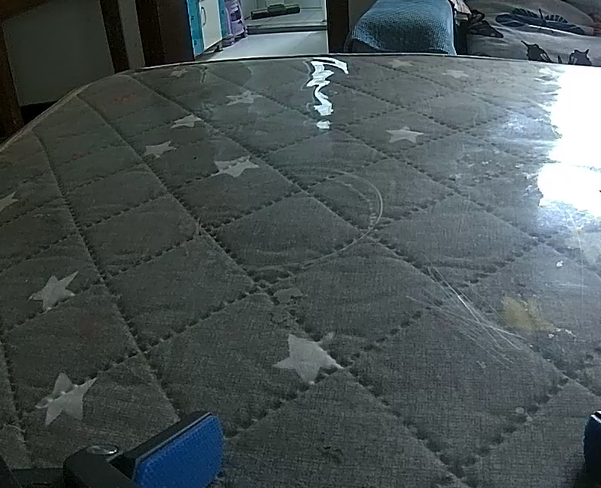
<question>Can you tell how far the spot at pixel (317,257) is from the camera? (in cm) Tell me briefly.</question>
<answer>22.5 cm from the camera.</answer>
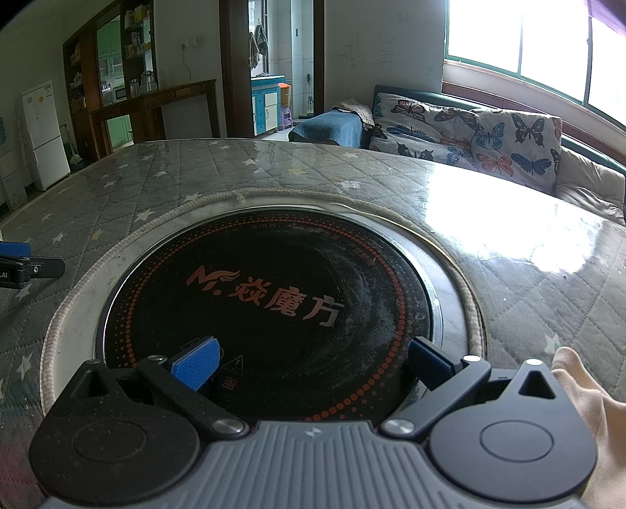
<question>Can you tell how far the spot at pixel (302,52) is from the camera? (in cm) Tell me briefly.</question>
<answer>338.3 cm from the camera.</answer>
